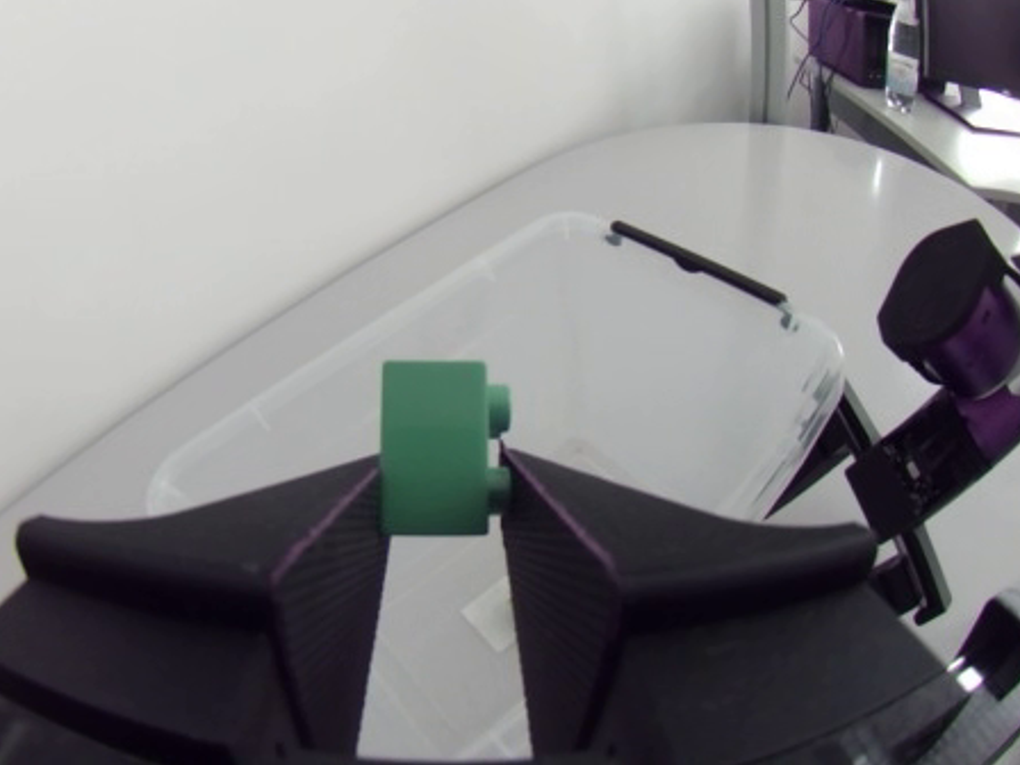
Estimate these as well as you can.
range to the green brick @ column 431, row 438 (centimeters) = 10
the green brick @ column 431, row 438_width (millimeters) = 21
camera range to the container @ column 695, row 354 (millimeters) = 259
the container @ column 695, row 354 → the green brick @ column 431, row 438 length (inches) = 8
